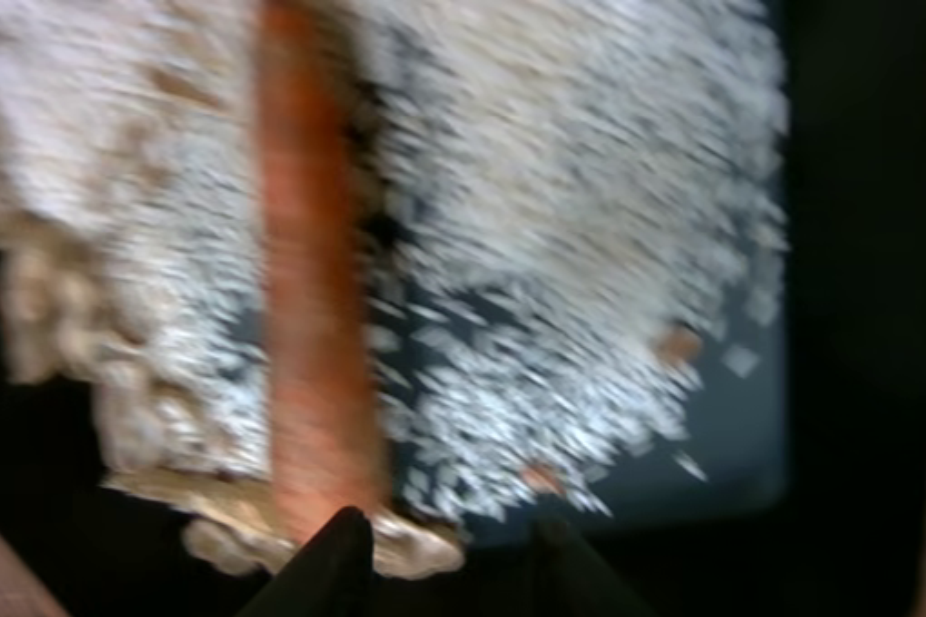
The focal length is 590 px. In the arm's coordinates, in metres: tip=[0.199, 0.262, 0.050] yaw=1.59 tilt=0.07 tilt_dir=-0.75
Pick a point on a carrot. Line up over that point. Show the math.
Carrot: at (327, 445)
Spot straight below the gripper: (459, 364)
Gap right in the picture ≈ -0.027 m
Gap up in the picture ≈ -0.008 m
Picture right, in the arm's axes = (cos(yaw), sin(yaw)) = (cos(1.59), sin(1.59)) = (-0.019, 1.000)
Picture up, in the arm's axes = (-sin(yaw), cos(yaw)) = (-1.000, -0.019)
Move = gap right × picture right + gap up × picture up = -0.027 × (-0.019, 1.000) + (-0.008) × (-1.000, -0.019) = (0.009, -0.027) m
New position = tip + move = (0.199, 0.262) + (0.009, -0.027) = (0.208, 0.235) m
Length of the move = √(0.009² + (-0.027)²) = 0.028 m
Lined up to begin with (within 0.02 m)? 0.028 ≥ 0.02, so no
